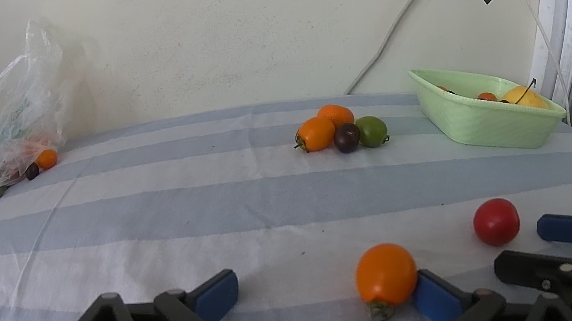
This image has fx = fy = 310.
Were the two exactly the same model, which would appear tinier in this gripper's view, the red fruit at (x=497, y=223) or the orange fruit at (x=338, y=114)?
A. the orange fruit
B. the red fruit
A
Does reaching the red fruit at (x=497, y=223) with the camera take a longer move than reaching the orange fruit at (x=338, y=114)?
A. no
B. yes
A
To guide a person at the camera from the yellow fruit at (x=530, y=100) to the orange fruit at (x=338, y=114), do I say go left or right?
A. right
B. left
B
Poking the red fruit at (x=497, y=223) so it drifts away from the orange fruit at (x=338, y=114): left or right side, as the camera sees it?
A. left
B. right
A
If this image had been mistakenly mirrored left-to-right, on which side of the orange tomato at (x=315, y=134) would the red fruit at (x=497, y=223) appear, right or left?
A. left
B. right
A
